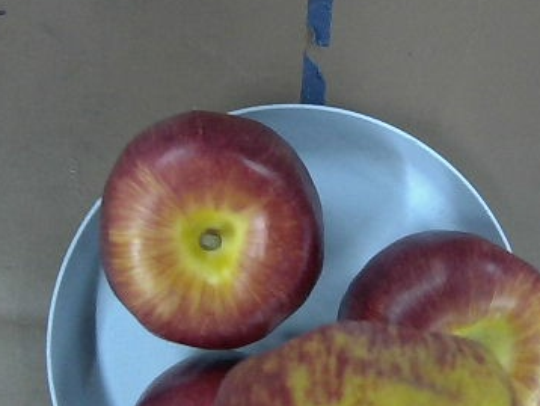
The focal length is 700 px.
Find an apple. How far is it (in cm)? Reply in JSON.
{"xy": [211, 224], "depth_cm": 20.9}
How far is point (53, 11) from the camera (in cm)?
27.6
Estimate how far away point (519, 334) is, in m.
0.220
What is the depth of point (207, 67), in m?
0.279
